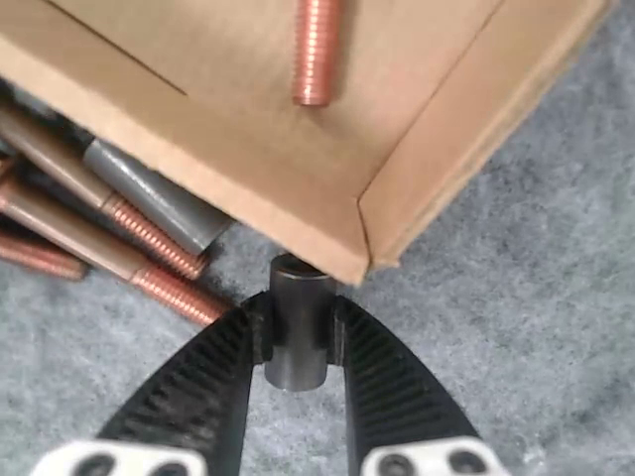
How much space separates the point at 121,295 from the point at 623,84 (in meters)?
0.150

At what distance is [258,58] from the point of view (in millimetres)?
113

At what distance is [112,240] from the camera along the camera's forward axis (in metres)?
0.124

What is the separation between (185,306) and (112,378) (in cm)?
3.9

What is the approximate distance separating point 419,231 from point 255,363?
0.058 meters

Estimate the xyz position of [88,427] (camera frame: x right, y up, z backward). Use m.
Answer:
(-0.073, -0.064, -0.147)

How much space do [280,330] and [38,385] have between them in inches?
3.29

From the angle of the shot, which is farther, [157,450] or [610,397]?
[610,397]

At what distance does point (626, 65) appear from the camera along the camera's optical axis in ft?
0.381

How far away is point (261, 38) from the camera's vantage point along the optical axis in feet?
0.365

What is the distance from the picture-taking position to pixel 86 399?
0.472 feet

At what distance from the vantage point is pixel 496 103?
8.1cm

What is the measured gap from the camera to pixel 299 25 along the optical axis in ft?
0.337

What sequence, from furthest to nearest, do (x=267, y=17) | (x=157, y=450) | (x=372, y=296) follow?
(x=372, y=296)
(x=267, y=17)
(x=157, y=450)

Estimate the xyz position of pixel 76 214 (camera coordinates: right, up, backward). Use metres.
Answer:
(-0.063, 0.005, -0.122)

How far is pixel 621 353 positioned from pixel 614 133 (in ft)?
0.228

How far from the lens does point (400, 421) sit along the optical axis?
0.086 metres

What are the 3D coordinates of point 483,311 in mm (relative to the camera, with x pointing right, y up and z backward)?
(52, -24, -137)

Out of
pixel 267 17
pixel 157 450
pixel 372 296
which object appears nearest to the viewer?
pixel 157 450

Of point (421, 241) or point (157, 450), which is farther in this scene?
point (421, 241)

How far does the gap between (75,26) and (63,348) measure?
92 mm

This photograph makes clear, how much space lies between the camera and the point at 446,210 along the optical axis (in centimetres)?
12.8

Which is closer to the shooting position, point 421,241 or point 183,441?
point 183,441
